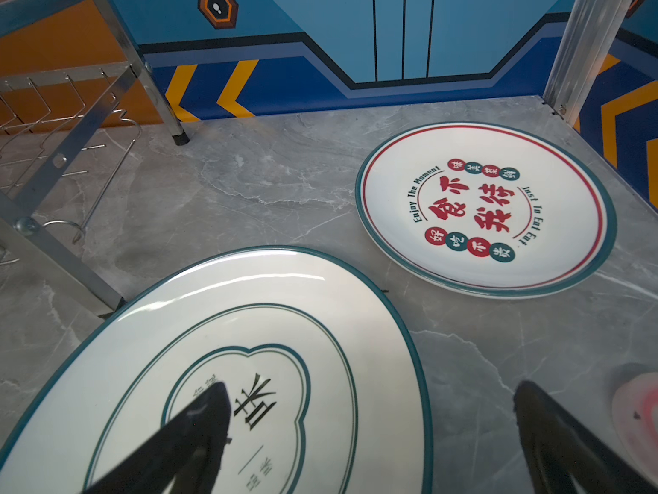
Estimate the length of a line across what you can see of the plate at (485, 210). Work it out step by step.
True size ≈ 19.2 cm
Edge pixels: (356, 185), (615, 234)
Size in pixels = √((615 − 356)² + (234 − 185)²) = 264 px
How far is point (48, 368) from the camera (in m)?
0.183
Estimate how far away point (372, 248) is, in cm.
23.3
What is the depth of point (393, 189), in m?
0.264
